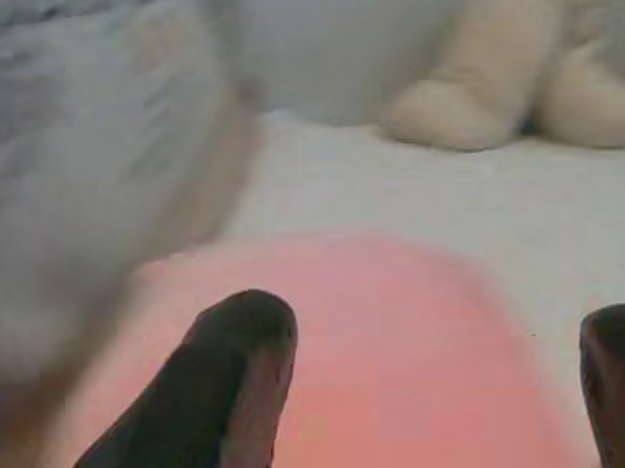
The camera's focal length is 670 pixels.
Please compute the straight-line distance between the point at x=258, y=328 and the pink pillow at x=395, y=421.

About 195 mm

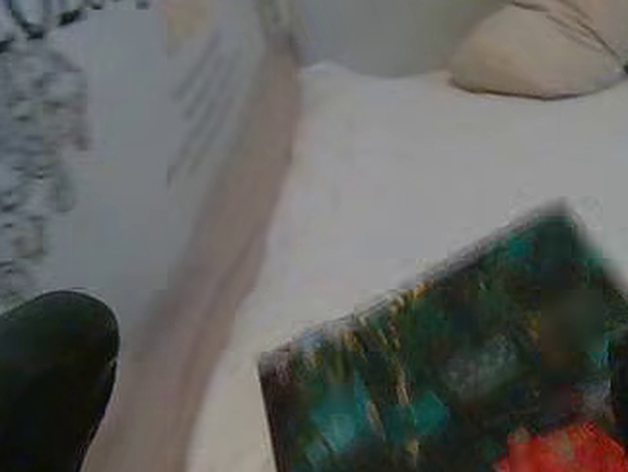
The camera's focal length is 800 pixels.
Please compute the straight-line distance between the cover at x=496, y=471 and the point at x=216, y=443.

About 261 mm

